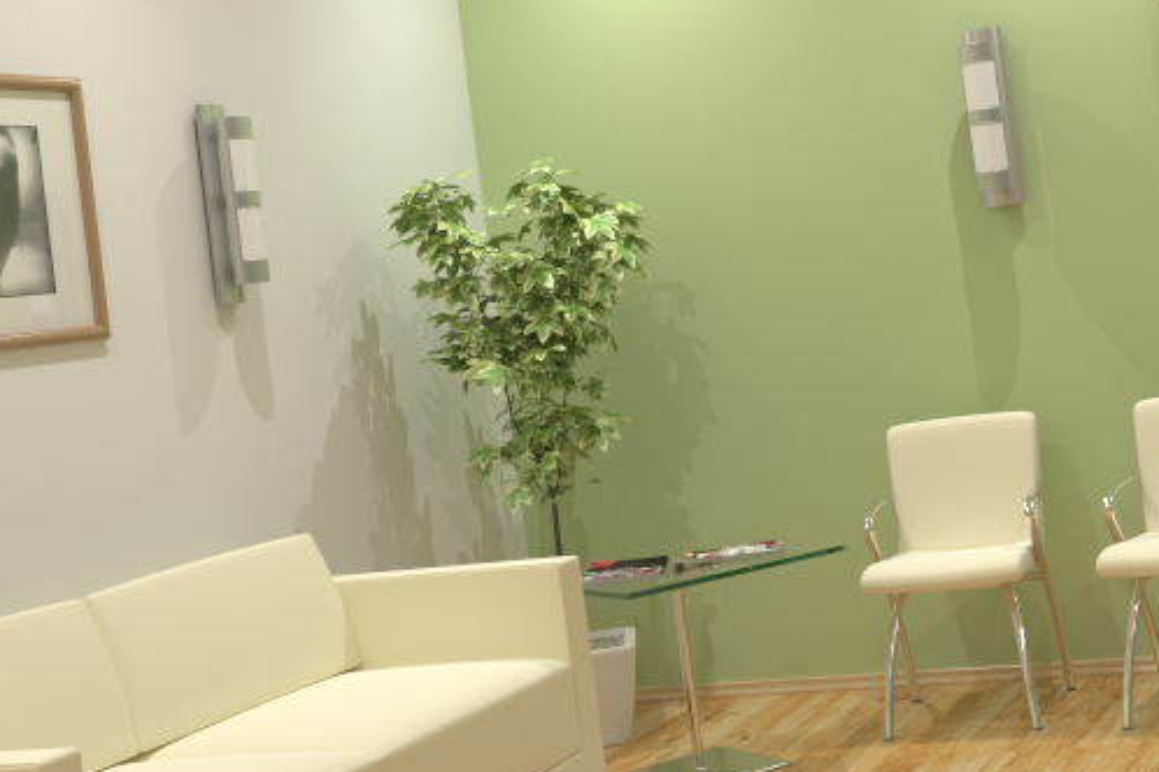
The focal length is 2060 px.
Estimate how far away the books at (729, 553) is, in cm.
606.4
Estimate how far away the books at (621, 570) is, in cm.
599.3
